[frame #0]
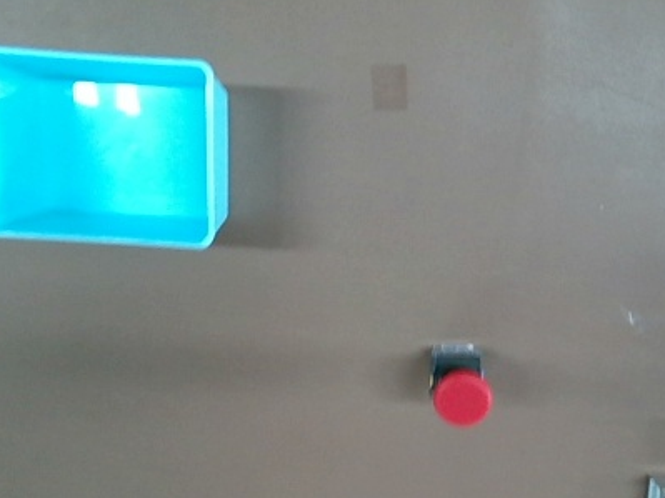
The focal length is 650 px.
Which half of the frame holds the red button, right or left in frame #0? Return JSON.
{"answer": "right"}
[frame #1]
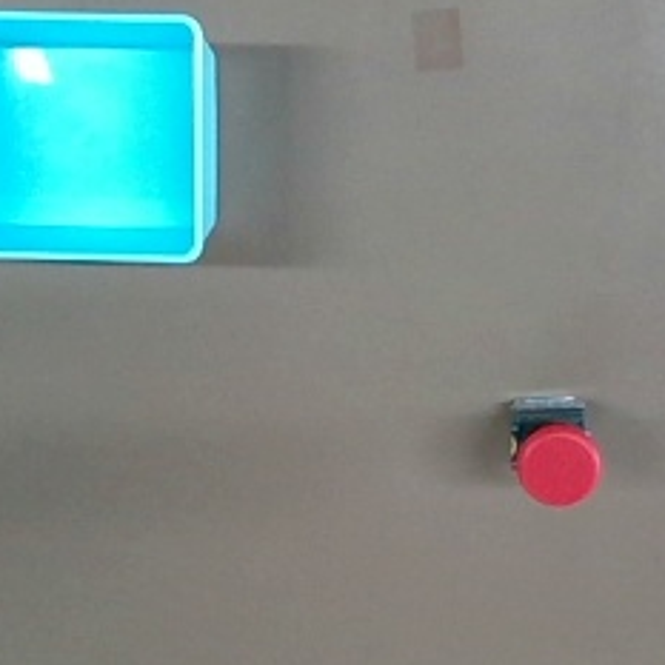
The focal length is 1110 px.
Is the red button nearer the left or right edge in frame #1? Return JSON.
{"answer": "right"}
